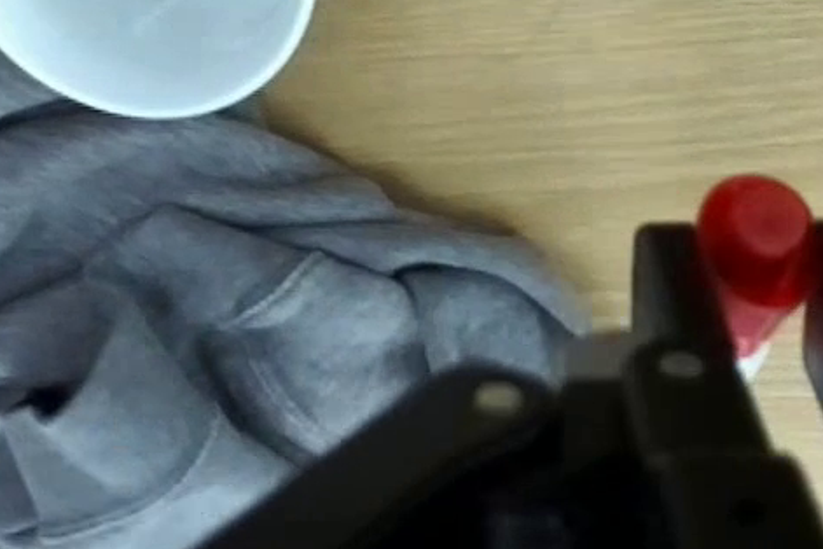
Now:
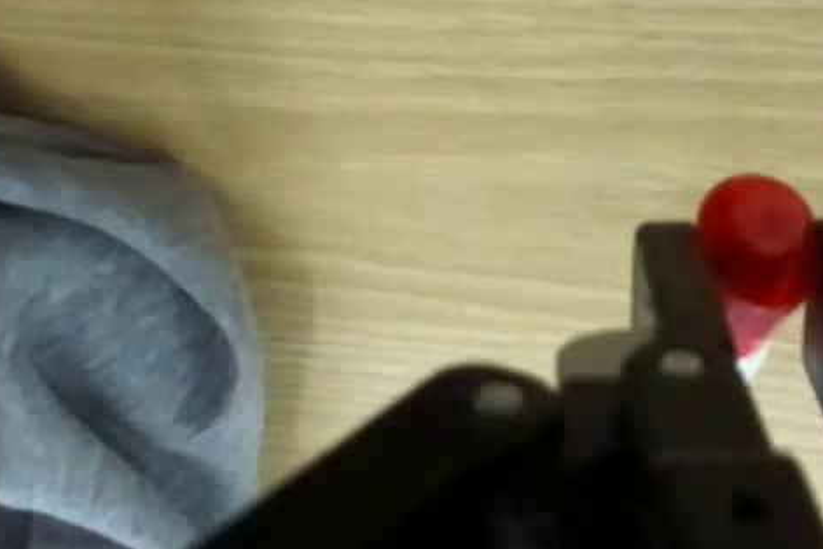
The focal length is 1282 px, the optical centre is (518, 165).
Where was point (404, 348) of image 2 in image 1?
hidden
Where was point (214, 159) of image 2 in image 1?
[547, 230]
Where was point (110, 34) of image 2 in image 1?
[477, 148]
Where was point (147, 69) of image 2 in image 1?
[502, 170]
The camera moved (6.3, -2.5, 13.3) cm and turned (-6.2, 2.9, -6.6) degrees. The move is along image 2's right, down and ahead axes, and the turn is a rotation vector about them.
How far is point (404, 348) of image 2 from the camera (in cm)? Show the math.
Match in image 1: hidden, so can't triangulate
Depth by eye: about 34.7 cm
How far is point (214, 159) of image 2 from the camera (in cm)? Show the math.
Match in image 1: (547, 230)
Lens distortion: small
With the camera's turn undone = (547, 230) rotated by (6.2, -2.9, 6.6) degrees = (483, 91)
Shift in x = 483 - 214 = 269 px
Pixels from centre = 483 - 518 = -35 px
Depth = (focal length * move right - pixels from centre * move ahead) / shift = (1282 * 6.3 - (-35) * 13.3) / 269 = (8076.6 - (-465.5)) / 269 = 8542.1 / 269 = 31.8 cm
